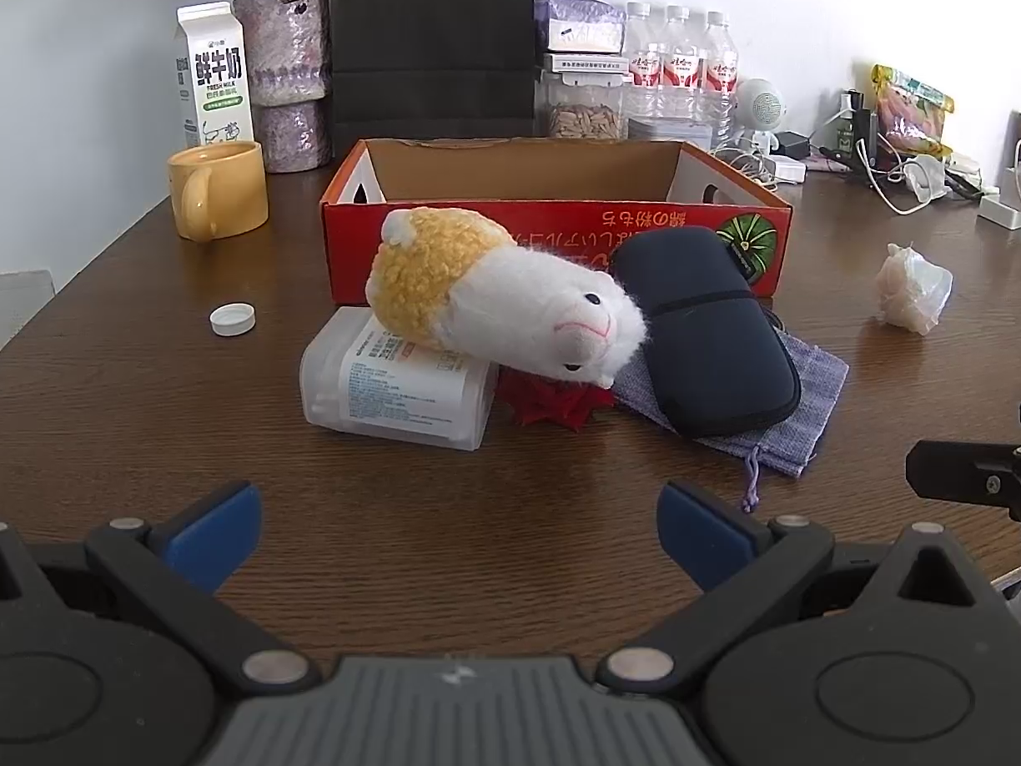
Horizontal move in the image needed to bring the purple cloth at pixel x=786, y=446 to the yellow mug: left.
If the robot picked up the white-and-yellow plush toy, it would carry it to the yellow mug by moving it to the left in the frame.
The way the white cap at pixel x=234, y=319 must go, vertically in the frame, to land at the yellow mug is up.
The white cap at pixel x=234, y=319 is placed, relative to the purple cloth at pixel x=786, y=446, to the left in this shot.
